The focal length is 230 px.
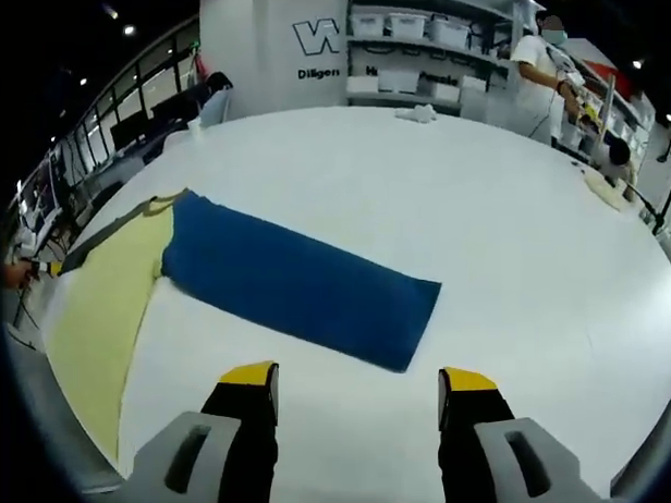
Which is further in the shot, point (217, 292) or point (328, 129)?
point (328, 129)

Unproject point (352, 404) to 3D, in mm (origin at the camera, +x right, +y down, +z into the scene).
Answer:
(10, 106, 134)

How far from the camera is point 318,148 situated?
0.465m

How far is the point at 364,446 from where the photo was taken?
0.363 ft

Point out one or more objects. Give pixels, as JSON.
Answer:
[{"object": "template", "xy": [107, 295]}]

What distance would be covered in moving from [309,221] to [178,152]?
0.789 metres

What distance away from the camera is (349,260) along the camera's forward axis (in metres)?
0.227

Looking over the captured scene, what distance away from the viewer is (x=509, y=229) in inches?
9.91

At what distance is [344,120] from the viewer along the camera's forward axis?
654 mm

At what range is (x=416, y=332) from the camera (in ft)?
0.546

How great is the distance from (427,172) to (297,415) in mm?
392

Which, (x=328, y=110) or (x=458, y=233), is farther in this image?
(x=328, y=110)

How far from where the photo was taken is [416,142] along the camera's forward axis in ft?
1.601

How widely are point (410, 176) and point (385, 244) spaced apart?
173 mm

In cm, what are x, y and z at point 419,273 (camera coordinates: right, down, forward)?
(8.1, 2.1, 21.1)

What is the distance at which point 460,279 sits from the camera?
202 millimetres

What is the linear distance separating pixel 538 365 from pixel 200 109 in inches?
120.03

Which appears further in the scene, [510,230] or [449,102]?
[449,102]
